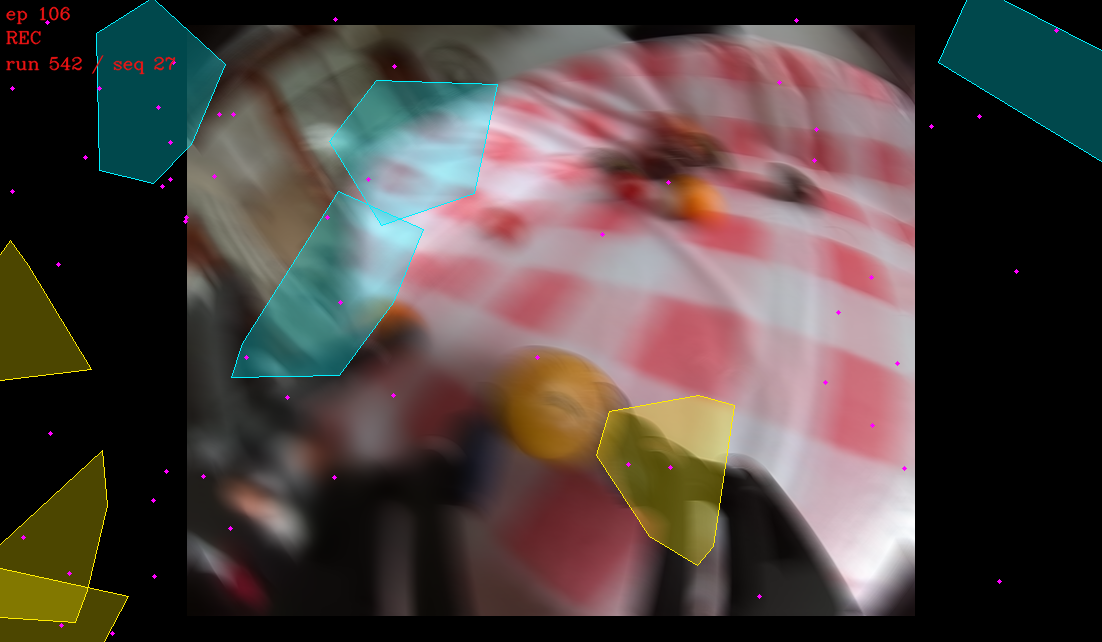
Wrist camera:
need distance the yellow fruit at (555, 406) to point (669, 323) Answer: 93 millimetres
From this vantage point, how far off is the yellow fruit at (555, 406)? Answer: 92 millimetres
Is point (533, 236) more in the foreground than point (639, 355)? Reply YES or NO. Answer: NO
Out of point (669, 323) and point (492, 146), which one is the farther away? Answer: point (492, 146)
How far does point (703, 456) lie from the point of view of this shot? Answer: 99 millimetres
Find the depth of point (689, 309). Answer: 152 millimetres
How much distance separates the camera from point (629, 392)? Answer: 134 millimetres
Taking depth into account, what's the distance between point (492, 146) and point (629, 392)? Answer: 376 millimetres
